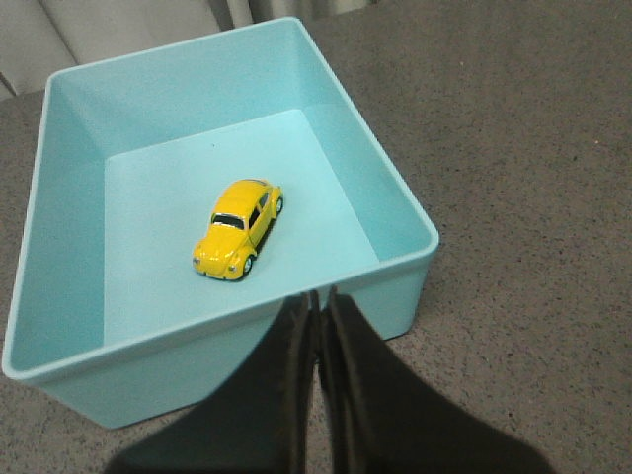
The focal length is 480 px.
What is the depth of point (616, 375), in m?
0.309
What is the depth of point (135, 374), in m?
0.268
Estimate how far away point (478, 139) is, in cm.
48.0
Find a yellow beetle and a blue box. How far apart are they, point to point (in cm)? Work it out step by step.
Yellow beetle: pixel (251, 202), depth: about 39.2 cm
Blue box: pixel (119, 331), depth: about 36.6 cm
Gap across the image: about 13.6 cm
Depth gap = 39.2 - 36.6 = 2.6 cm
Distance = sqrt(gap across the image^2 + depth gap^2) = sqrt(13.6^2 + 2.6^2) = 13.8 cm
